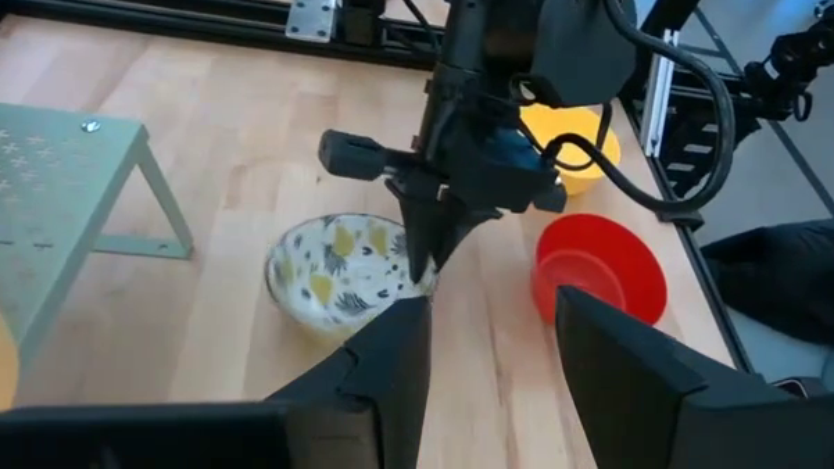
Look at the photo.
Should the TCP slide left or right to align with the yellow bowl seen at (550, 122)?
right
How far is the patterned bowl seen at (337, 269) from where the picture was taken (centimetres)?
33.4
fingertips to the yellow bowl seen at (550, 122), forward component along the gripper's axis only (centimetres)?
42.7
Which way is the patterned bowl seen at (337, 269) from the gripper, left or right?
left
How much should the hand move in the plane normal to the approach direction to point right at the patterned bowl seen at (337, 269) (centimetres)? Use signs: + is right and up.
[-9.2, -9.0]
